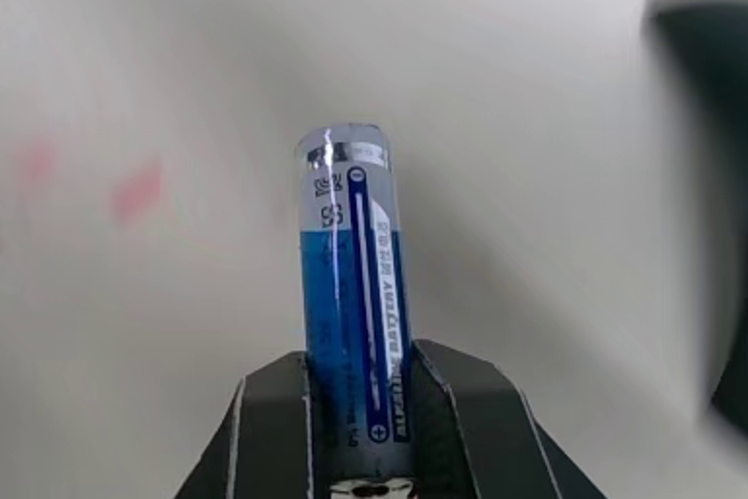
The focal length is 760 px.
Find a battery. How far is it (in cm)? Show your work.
Location: (351, 281)
Endpoints: (305, 306), (404, 298)
Size in pixels = √((404 − 305)² + (306 − 298)²) = 99 px
Actual size ≈ 1.3 cm
Depth = focal length × actual size ÷ size in pixels = 760 × 1.3 ÷ 99 = 10.0 cm
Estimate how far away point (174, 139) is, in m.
0.147
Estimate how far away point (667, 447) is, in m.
0.147
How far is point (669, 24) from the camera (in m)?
0.176
